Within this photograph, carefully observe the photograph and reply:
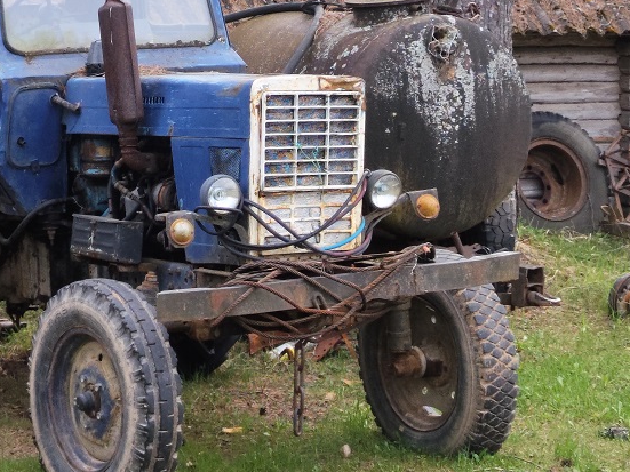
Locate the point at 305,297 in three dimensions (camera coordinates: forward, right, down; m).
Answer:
(5.85, -0.04, 0.26)

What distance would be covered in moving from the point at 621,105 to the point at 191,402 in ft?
29.3

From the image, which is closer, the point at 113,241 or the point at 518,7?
the point at 113,241

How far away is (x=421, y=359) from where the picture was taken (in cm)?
658

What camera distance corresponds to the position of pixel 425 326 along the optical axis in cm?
679

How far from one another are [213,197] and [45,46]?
5.07 ft

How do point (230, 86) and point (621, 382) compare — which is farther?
point (621, 382)

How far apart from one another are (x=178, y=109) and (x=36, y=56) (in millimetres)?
1066

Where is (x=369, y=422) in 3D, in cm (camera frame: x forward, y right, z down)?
(725, 28, 95)

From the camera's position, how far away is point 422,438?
671cm

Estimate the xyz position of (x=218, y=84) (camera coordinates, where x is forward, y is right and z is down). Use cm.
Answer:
(588, -41, -64)

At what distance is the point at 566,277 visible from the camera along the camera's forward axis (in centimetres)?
1104

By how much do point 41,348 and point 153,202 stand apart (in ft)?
2.66

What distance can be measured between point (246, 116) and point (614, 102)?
33.3 ft

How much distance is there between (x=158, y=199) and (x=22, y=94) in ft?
3.12

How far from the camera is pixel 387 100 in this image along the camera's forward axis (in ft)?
23.8

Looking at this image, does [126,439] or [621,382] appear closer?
[126,439]

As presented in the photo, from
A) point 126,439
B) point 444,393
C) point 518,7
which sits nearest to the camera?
point 126,439

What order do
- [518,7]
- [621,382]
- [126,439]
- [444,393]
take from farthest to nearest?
[518,7], [621,382], [444,393], [126,439]

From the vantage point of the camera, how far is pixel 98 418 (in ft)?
19.1

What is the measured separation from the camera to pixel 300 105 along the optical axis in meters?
5.92

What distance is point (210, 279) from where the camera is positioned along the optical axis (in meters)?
5.96

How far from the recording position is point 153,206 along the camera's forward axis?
6229 millimetres
